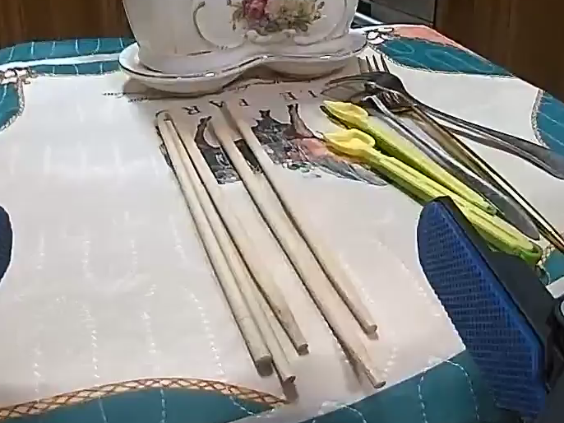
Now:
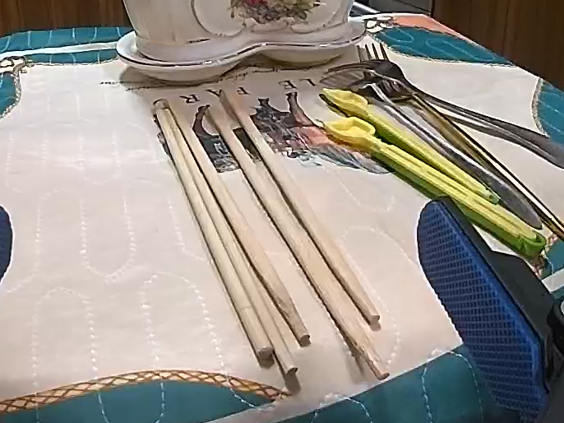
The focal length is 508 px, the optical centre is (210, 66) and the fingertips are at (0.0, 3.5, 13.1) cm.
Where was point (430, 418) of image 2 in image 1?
out of view
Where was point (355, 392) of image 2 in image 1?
[352, 400]
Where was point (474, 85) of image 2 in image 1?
[474, 96]
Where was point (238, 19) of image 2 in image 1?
[240, 31]
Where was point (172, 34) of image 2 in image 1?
[174, 47]
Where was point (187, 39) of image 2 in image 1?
[189, 52]
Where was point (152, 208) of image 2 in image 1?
[154, 218]
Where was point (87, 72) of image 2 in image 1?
[90, 83]
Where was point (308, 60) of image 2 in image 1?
[310, 72]
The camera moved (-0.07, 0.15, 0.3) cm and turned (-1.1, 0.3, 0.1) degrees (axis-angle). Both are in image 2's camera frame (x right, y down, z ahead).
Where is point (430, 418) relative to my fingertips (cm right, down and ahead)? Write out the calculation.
Same point in image 1: out of view, so can't triangulate
Depth by eye ≈ 11.3 cm
Right of the camera ≈ 6.5 cm
Down from the camera ≈ 10.4 cm
From the fingertips = (right, down, depth) − fingertips = (6.5, 10.4, 11.3) − (0.0, 3.5, 13.1) = (6.5, 6.9, -1.8) cm
Would the fingertips close on that exact spot? no
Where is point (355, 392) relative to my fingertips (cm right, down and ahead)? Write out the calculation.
Same point in image 1: (352, 400)
Lens distortion: too large to triangulate
Depth by eye ≈ 12.3 cm
Right of the camera ≈ 4.3 cm
Down from the camera ≈ 9.6 cm
From the fingertips = (right, down, depth) − fingertips = (4.3, 9.6, 12.3) − (0.0, 3.5, 13.1) = (4.3, 6.1, -0.8) cm
Would the fingertips close on that exact spot? no
